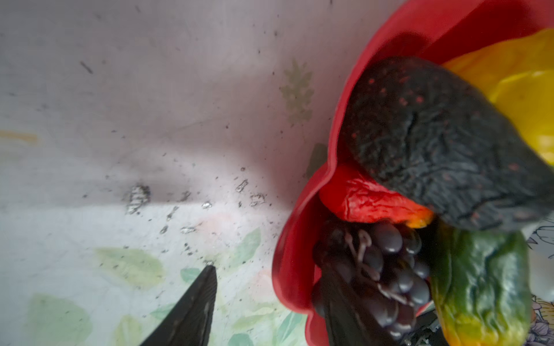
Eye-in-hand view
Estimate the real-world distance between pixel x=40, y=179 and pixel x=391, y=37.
159 millimetres

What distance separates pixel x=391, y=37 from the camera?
74 millimetres

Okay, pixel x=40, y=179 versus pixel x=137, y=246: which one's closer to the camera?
pixel x=40, y=179

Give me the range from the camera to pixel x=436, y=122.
70 millimetres

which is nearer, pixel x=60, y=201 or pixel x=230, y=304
pixel x=60, y=201

